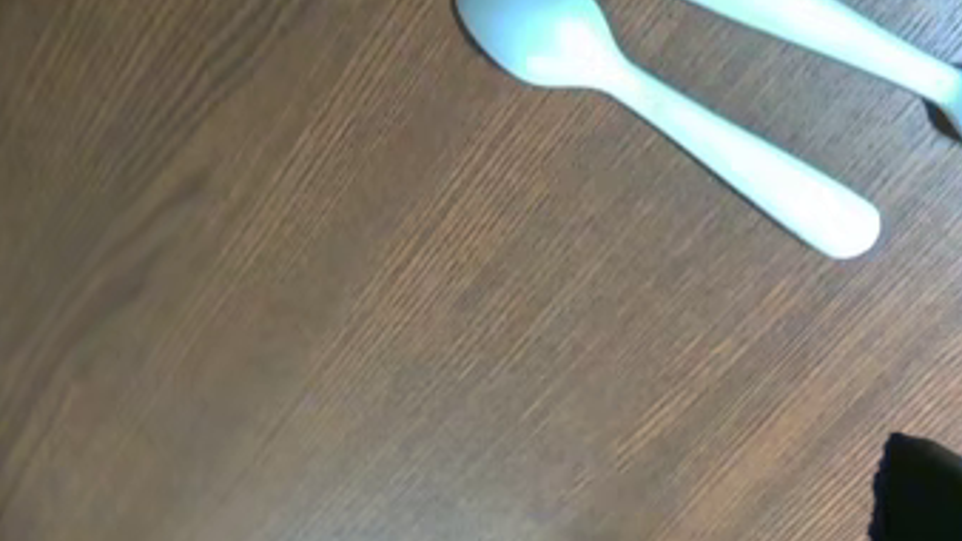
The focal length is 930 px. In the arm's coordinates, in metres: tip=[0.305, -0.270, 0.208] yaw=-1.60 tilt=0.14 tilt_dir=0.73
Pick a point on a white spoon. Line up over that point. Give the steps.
White spoon: pixel (533, 15)
Going straight down, the gripper lands at: (451, 49)
Gap right in the picture ≈ 0.025 m
Gap up in the picture ≈ 0.014 m
Picture right, in the arm's axes = (cos(yaw), sin(yaw)) = (cos(-1.60), sin(-1.60)) = (-0.029, -1.000)
Picture up, in the arm's axes = (-sin(yaw), cos(yaw)) = (1.000, -0.029)
Move = gap right · picture right + gap up · picture up = 0.025 · (-0.029, -1.000) + 0.014 · (1.000, -0.029) = (0.013, -0.025) m
Target = tip + move = (0.305, -0.270) + (0.013, -0.025) = (0.318, -0.295) m
Distance to move = √(0.013² + (-0.025)²) = 0.028 m
Already lined up (within 0.02 m)? 0.028 ≥ 0.02, so no
